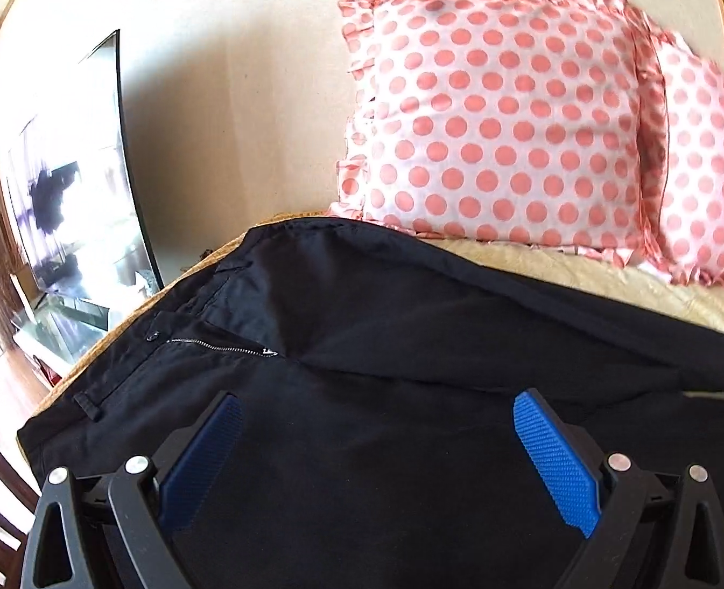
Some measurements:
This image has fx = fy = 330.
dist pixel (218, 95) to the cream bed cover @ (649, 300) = 32.4 in
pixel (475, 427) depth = 6.6 in
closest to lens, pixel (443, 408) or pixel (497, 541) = Pixel (497, 541)
